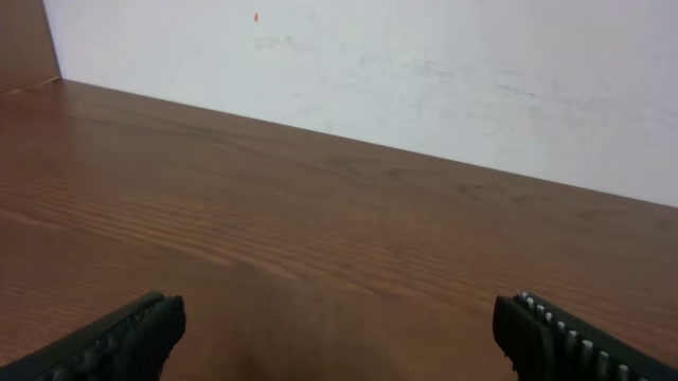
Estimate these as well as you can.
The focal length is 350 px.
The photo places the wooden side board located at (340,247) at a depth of 38.6 centimeters.
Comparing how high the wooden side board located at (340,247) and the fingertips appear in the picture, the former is higher.
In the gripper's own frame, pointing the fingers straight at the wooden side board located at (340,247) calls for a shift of 0.1 centimeters to the left and 15.3 centimeters down.
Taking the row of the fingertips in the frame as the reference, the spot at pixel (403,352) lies below it.
